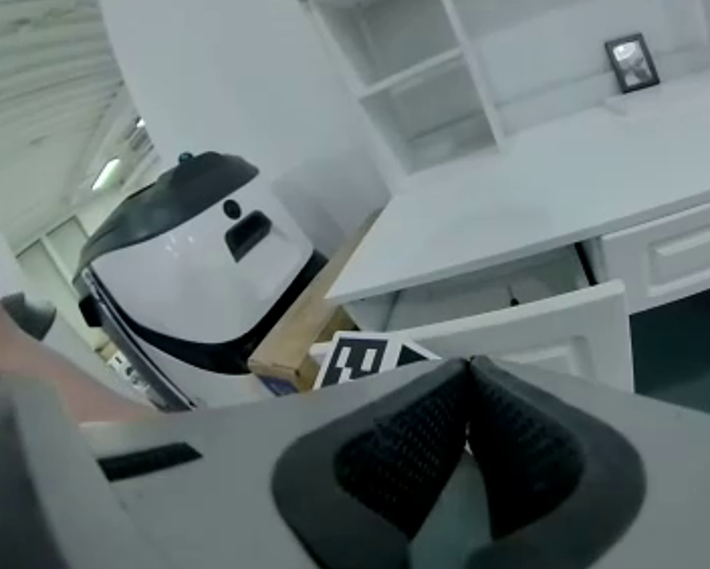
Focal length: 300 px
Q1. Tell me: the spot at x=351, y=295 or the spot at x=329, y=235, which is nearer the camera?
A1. the spot at x=351, y=295

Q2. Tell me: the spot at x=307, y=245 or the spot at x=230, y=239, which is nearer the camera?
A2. the spot at x=230, y=239

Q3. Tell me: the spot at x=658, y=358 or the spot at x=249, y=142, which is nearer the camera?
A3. the spot at x=658, y=358

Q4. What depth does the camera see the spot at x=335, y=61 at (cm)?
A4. 58.8 centimeters

